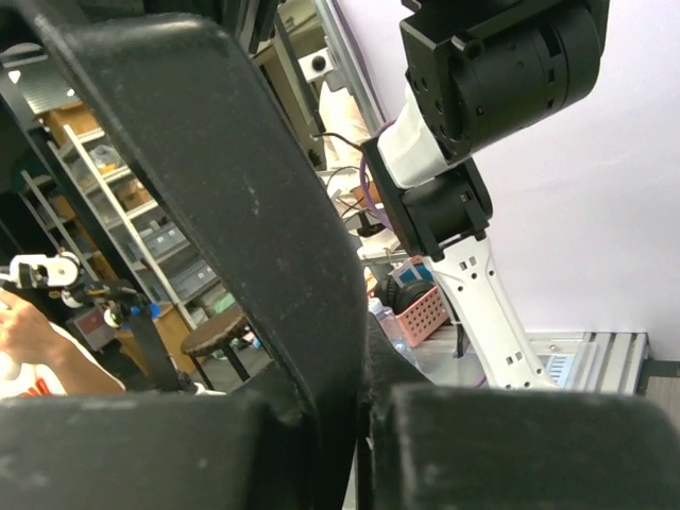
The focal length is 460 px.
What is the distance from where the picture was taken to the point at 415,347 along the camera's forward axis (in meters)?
0.935

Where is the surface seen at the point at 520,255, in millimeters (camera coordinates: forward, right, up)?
(755, 300, -1)

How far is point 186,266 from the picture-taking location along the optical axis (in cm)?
380.5

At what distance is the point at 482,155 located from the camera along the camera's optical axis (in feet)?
2.305

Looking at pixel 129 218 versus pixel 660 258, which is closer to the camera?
pixel 660 258

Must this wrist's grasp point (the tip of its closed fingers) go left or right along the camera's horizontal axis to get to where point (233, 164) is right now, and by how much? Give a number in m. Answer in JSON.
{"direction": "left", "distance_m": 0.018}

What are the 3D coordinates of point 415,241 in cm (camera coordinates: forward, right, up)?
(45.2, 7.5, 1.3)

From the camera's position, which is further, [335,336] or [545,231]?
[545,231]

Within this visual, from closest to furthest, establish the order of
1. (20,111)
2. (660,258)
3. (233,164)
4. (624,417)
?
1. (624,417)
2. (233,164)
3. (660,258)
4. (20,111)

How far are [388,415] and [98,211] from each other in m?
3.996

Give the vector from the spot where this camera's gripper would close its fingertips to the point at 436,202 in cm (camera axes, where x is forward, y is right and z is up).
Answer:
(29.7, 9.3, 7.1)

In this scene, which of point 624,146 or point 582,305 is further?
point 582,305

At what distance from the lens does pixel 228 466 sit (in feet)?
0.102

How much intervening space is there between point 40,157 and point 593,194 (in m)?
3.907

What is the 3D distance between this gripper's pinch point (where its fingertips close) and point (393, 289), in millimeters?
874

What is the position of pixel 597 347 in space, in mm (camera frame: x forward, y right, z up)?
(709, 407, -147)

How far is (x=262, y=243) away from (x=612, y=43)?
2.045ft

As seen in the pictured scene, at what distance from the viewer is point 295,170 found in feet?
0.265

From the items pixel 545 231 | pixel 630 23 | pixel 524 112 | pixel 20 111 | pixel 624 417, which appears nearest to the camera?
pixel 624 417

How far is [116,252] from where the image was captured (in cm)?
362.8

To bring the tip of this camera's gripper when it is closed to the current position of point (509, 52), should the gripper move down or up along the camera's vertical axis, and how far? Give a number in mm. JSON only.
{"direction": "up", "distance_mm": 106}

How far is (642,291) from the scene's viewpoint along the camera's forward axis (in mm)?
664

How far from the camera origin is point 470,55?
0.190 metres

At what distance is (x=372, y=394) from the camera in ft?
0.259

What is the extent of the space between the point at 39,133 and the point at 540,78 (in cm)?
414.4

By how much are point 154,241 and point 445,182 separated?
136.31 inches

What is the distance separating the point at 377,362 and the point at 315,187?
3.8 centimetres
